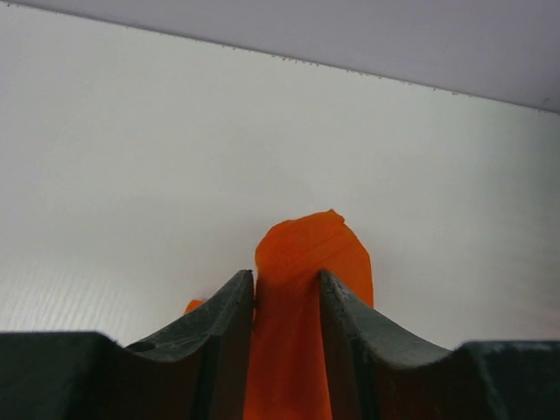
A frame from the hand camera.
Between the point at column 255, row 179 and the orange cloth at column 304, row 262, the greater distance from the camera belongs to the point at column 255, row 179.
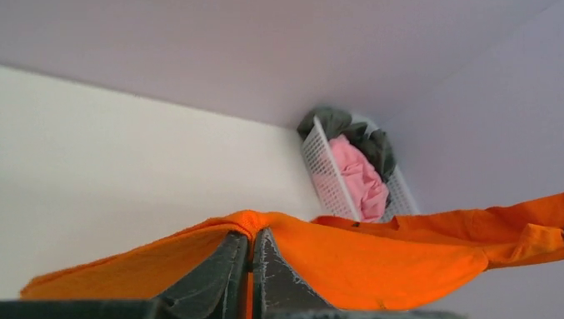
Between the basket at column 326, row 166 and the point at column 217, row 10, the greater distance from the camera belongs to the basket at column 326, row 166.
